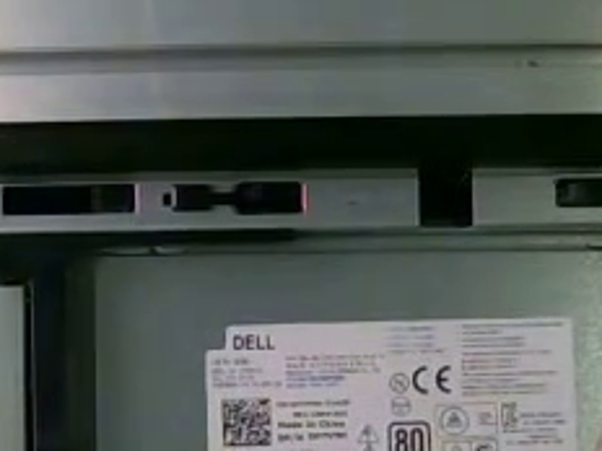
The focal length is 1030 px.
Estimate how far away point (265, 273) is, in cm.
21.6
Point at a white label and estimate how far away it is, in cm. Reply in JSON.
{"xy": [439, 421], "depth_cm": 21.6}
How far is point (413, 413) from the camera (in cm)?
21.6
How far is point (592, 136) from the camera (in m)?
0.205
